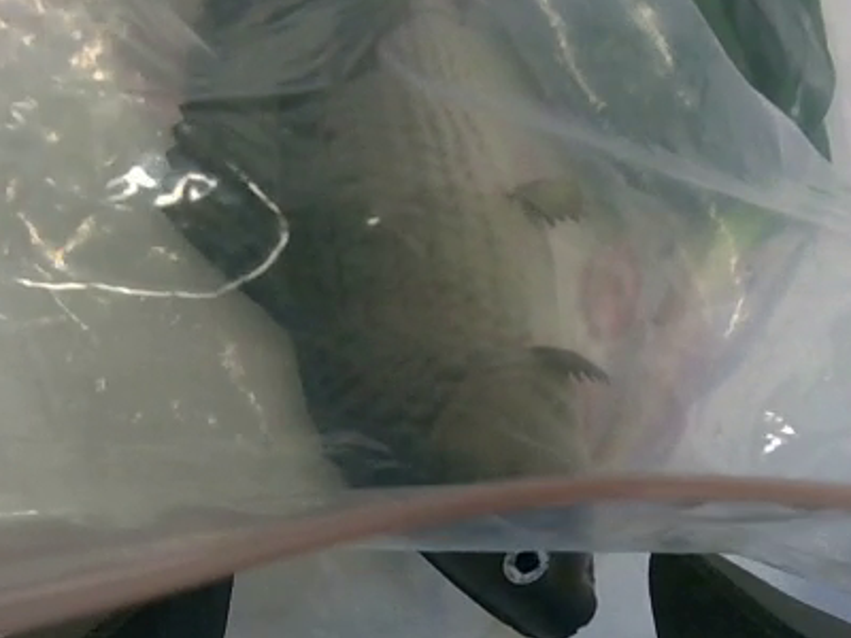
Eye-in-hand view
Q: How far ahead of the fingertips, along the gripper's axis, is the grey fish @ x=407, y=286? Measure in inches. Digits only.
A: 2
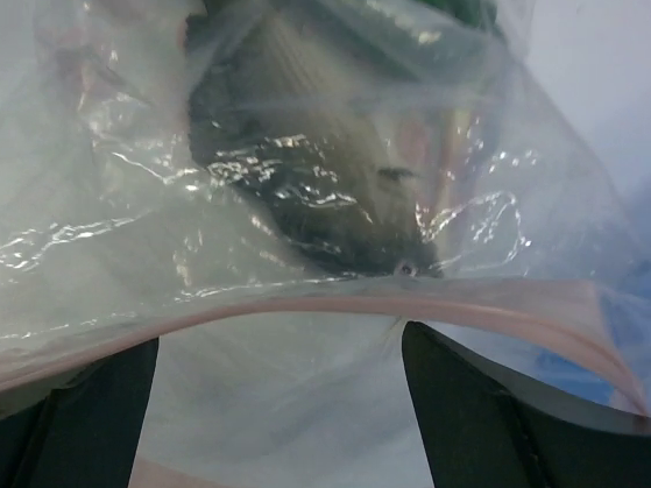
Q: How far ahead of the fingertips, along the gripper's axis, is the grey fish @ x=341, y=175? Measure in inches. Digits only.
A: 4
